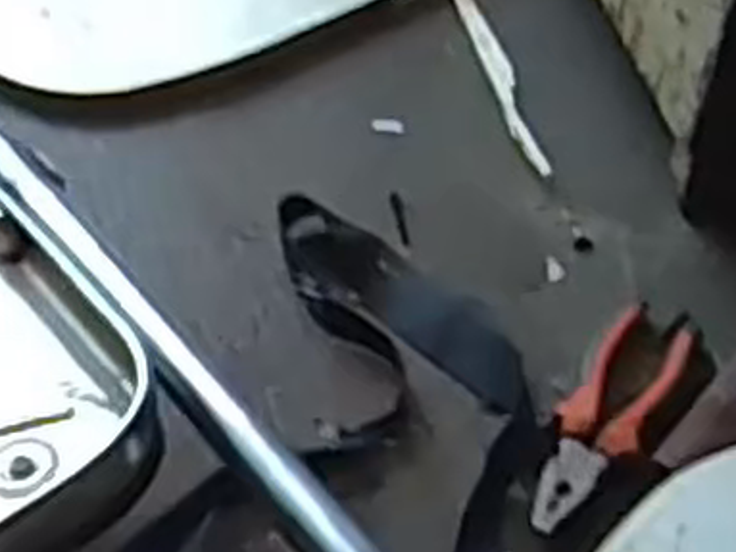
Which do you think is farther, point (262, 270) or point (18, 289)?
point (262, 270)

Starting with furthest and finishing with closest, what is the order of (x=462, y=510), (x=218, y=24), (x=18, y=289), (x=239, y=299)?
(x=218, y=24)
(x=239, y=299)
(x=462, y=510)
(x=18, y=289)

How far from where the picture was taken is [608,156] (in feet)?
2.96

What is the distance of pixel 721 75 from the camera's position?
793mm

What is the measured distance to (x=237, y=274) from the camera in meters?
0.83

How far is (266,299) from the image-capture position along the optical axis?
82.3 cm

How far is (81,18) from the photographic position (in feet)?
3.02

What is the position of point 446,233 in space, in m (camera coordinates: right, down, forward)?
(0.047, -0.025, 0.862)

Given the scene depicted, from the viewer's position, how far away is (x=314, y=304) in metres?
0.82

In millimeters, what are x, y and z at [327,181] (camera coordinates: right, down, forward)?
(-25, -58, 879)

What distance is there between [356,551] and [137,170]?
434 mm

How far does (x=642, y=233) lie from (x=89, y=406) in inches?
16.83

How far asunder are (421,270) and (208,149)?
0.15 metres

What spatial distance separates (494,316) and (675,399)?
108mm

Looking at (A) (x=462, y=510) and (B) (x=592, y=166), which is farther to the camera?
(B) (x=592, y=166)

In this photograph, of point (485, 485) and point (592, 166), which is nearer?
point (485, 485)

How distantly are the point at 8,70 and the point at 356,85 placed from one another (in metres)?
0.22

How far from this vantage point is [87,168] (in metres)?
0.87

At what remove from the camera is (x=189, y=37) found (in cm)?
92.0

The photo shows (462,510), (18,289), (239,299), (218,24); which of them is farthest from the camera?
(218,24)

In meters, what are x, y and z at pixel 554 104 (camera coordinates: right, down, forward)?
(0.119, -0.110, 0.923)

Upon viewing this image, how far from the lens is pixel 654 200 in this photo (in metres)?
0.88

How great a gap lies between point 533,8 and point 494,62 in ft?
0.17
